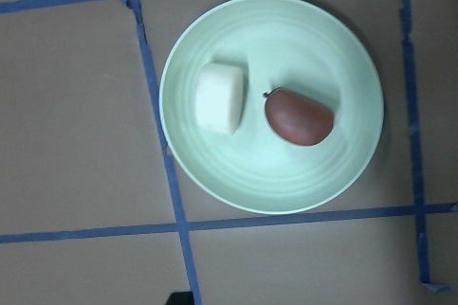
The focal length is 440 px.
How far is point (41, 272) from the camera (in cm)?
44.9
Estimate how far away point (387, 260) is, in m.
0.411
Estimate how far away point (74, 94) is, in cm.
38.4
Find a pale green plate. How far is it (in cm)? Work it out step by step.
Pixel: (287, 44)
Edge pixels: (160, 104), (382, 104)
Apparent size = 382 - 160 = 222 px
Physical size ≈ 18.6 cm
Depth = focal length × physical size / apparent size = 440 × 18.6 / 222 = 36.9 cm
